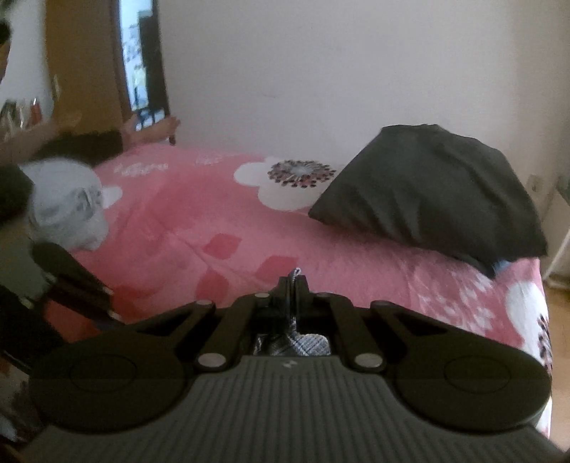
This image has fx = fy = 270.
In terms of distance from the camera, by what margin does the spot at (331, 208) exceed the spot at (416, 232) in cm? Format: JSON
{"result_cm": 4.4}
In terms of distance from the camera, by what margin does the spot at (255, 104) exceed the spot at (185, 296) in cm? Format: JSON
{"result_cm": 105.7}
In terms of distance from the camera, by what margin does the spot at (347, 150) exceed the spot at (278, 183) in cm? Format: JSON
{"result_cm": 78.6}
